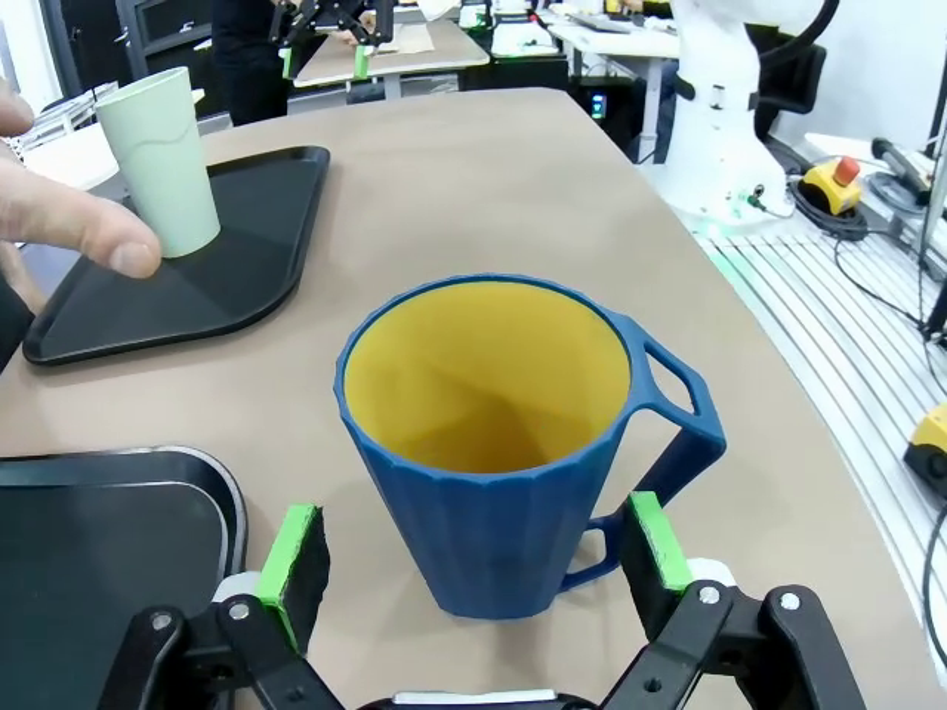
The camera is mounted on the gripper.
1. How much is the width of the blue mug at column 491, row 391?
My estimate is 8.8 centimeters.
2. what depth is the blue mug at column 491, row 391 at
Close to 18.6 centimeters.
